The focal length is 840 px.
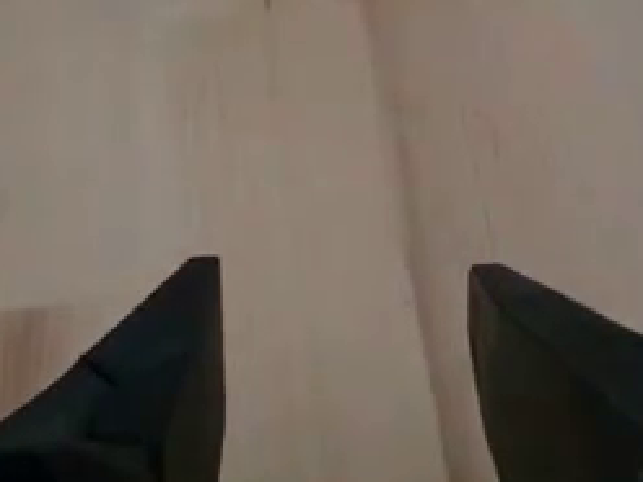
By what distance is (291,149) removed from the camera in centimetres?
17.6

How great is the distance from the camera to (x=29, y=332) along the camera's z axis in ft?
0.537

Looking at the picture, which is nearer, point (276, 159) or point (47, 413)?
point (47, 413)

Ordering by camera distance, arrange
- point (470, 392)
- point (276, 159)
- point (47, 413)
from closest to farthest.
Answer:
point (47, 413) < point (470, 392) < point (276, 159)

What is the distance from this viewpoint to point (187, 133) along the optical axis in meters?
0.179

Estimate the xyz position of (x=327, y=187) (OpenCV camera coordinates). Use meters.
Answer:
(0.001, -0.011, 0.172)

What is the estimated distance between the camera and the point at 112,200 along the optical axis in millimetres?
174

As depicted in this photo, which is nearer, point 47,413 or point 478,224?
point 47,413

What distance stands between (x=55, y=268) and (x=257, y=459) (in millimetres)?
56

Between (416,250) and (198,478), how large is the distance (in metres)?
0.088

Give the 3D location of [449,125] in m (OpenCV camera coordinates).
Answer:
(0.027, -0.025, 0.176)

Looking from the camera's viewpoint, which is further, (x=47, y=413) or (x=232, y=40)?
(x=232, y=40)

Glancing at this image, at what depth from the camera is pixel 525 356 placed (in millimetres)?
88

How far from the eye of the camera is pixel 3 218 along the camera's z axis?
0.570ft

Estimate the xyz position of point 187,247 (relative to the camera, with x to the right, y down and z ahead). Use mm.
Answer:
(-27, 1, 169)

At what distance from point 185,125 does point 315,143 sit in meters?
0.029

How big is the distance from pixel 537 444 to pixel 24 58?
0.495ft

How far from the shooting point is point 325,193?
0.172 metres

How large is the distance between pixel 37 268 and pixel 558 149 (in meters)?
0.109

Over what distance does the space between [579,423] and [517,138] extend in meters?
0.106

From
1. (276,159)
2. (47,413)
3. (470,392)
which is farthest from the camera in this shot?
(276,159)

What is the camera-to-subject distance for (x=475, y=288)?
0.341ft

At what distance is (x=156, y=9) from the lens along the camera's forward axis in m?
0.193
